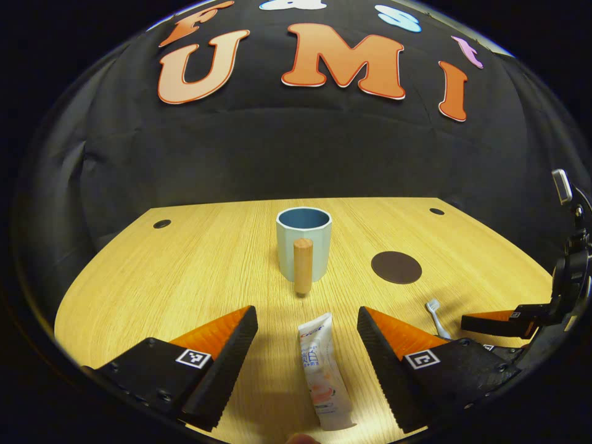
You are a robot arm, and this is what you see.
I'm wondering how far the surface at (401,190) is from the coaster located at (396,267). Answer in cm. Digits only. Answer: 39.3
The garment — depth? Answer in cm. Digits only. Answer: no garment in view
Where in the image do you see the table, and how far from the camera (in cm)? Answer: (169,271), 29.3cm
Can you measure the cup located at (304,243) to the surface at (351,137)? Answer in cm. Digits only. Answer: 41.9
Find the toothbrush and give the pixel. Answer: toothbrush not found
